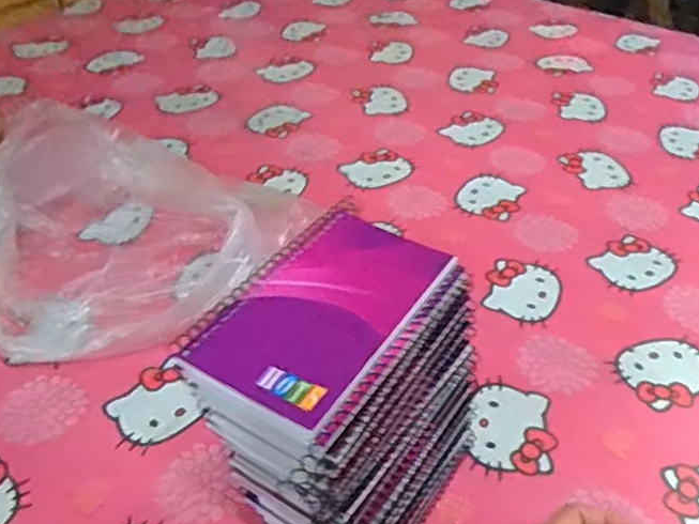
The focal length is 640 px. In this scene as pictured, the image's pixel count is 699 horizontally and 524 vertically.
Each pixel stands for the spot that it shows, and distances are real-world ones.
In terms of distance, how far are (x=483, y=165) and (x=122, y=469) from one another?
507 millimetres

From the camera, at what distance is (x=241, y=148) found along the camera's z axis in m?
0.835

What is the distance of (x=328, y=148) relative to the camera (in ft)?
2.689

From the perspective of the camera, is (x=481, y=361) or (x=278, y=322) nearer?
(x=278, y=322)

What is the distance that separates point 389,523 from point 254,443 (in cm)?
12.0

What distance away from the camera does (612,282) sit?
0.603m

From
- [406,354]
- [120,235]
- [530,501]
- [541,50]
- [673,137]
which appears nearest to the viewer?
[406,354]

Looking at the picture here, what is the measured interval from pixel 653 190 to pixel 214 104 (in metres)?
0.595

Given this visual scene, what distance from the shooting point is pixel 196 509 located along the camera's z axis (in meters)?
0.472

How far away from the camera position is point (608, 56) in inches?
39.27

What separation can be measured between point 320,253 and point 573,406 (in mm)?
271

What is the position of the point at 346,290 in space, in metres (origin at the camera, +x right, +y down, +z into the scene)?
(-0.001, 0.015, 0.346)

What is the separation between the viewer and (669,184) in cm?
72.4

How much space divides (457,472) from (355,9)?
3.045 ft

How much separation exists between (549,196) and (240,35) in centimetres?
65.2

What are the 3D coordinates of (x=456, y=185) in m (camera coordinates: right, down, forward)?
(0.126, -0.089, 0.745)

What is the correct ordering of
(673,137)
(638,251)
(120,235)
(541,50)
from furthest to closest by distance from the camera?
(541,50)
(673,137)
(120,235)
(638,251)

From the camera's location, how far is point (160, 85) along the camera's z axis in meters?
0.983

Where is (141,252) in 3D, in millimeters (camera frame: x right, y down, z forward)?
(-201, -8, 668)

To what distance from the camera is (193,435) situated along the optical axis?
52.1 centimetres

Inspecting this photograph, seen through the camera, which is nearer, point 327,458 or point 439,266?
point 327,458

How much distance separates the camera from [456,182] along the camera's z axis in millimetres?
749
